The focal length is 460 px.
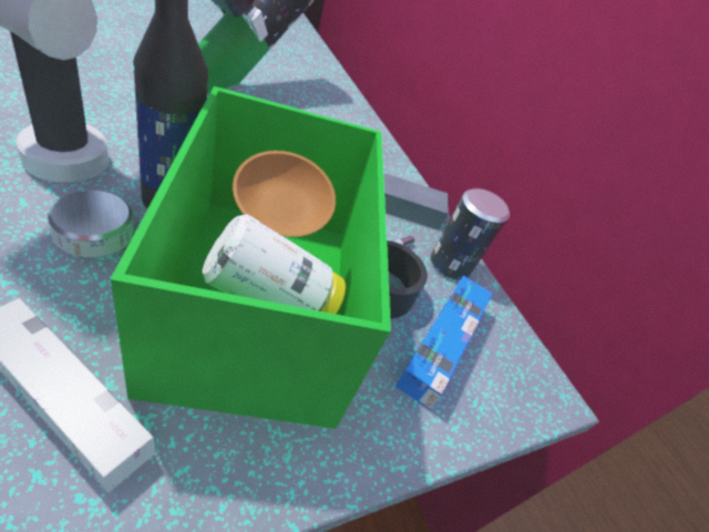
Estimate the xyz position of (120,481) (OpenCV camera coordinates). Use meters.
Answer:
(-0.192, 0.177, 0.378)

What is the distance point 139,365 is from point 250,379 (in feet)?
0.306

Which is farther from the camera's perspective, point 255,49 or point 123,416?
point 255,49

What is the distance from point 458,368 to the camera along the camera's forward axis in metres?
0.560

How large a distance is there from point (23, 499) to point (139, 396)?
0.108 meters

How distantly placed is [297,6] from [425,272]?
0.514m

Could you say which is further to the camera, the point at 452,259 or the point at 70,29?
the point at 452,259

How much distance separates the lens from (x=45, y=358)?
1.305 feet

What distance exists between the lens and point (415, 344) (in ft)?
1.864

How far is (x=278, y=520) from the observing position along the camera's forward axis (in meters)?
0.394

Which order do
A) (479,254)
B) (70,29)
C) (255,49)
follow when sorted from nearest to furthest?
(70,29) → (479,254) → (255,49)

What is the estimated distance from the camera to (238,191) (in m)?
0.452

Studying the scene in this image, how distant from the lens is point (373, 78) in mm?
1353

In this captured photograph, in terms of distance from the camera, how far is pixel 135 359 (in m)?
0.381

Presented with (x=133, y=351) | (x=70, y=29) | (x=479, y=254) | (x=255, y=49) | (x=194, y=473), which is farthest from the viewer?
(x=255, y=49)

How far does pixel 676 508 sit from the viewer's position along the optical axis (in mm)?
1587

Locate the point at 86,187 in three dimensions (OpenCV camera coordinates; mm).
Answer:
(-346, -101, 596)

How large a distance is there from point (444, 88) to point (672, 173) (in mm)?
562

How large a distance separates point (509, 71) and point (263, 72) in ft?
1.619

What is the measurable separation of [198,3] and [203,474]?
3.603 ft

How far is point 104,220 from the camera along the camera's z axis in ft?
1.713

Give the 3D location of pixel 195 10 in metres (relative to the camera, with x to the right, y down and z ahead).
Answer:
(-0.370, -0.594, 1.072)
